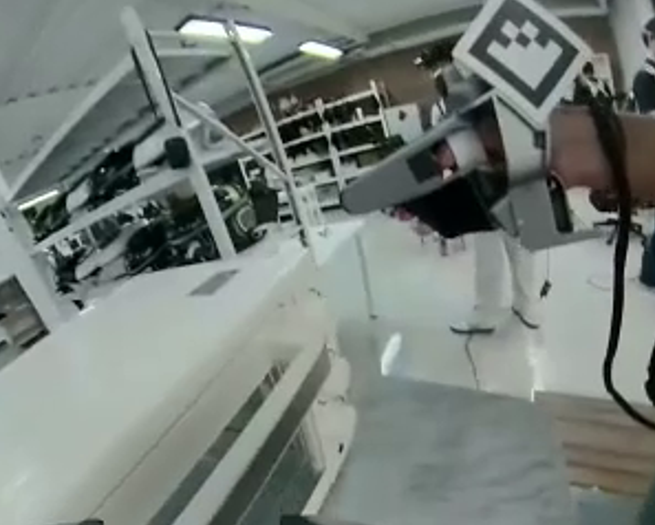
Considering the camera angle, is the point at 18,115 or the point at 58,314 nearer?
the point at 58,314

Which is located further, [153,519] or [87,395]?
[87,395]

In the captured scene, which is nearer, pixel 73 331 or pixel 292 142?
pixel 73 331

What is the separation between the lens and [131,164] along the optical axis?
134.7cm

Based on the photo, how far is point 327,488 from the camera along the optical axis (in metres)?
0.320

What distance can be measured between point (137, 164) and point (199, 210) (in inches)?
12.57

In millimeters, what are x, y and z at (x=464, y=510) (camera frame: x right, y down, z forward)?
(164, 239, 301)

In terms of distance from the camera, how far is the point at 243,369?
0.192m

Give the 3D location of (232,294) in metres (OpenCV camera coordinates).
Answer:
(-0.066, 0.021, 0.234)

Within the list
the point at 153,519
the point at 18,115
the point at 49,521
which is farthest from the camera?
the point at 18,115

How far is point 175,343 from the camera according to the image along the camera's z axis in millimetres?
183

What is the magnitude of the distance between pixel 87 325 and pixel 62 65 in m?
3.398

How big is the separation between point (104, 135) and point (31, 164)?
0.458m

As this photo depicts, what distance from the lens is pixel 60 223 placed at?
1594mm

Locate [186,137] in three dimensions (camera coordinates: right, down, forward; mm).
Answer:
(-420, -423, 1030)

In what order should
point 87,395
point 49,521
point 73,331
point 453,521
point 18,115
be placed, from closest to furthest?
point 49,521
point 87,395
point 73,331
point 453,521
point 18,115

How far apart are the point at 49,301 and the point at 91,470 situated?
280.2cm

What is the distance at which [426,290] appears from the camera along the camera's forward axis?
317.0cm

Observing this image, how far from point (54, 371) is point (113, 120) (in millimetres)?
1762

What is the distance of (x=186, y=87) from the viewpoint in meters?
1.573

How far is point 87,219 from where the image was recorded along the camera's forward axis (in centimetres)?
135.0

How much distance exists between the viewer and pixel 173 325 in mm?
208

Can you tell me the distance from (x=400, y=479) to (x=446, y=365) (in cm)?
198.4
